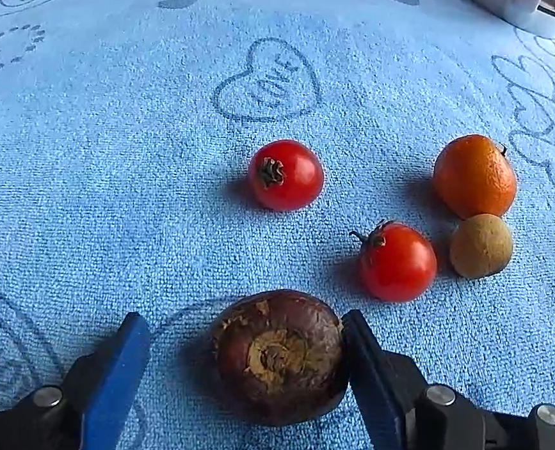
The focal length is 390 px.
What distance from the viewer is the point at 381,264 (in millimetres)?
126

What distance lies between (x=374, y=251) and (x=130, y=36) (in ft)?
0.677

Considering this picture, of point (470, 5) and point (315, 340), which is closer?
point (315, 340)

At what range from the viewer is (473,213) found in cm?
14.9

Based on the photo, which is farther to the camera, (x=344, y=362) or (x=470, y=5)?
(x=470, y=5)

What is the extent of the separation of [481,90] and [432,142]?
0.086 m

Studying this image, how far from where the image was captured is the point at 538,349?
0.127 metres

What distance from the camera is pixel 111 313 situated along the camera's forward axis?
12.1 centimetres

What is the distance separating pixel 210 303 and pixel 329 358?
0.047 meters

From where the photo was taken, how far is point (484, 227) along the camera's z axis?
135mm

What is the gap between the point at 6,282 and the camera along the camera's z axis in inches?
4.68

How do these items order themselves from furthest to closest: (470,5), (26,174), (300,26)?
(470,5), (300,26), (26,174)

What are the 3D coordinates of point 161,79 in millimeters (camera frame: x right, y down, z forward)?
(-62, -80, 199)

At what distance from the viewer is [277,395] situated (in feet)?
0.309

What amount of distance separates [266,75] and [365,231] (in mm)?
110

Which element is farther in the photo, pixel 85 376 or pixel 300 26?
pixel 300 26

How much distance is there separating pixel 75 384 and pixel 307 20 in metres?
0.266

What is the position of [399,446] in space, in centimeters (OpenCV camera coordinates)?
(2.6, 4.5, 6.8)

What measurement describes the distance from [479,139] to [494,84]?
0.425 feet

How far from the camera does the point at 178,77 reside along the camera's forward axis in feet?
0.656

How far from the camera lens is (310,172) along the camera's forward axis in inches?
5.69

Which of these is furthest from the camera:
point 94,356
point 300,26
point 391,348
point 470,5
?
point 470,5

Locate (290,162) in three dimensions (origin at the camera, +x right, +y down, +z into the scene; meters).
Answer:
(0.005, -0.022, 0.141)
